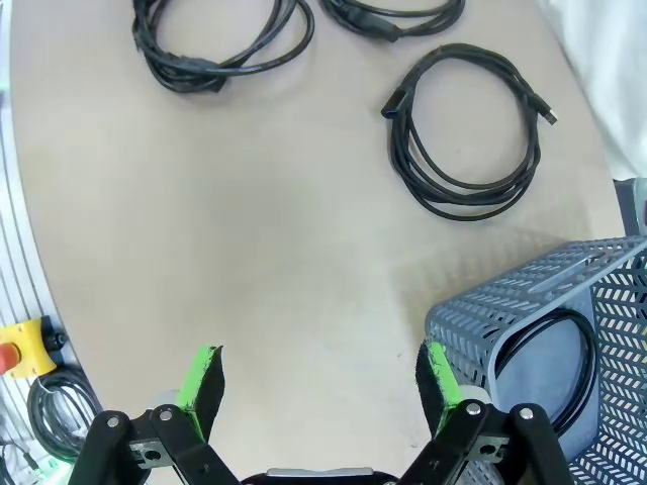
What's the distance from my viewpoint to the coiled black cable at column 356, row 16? 27.0 cm
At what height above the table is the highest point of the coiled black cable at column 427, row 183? 2.7 cm
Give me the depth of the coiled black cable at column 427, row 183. 29.5 cm
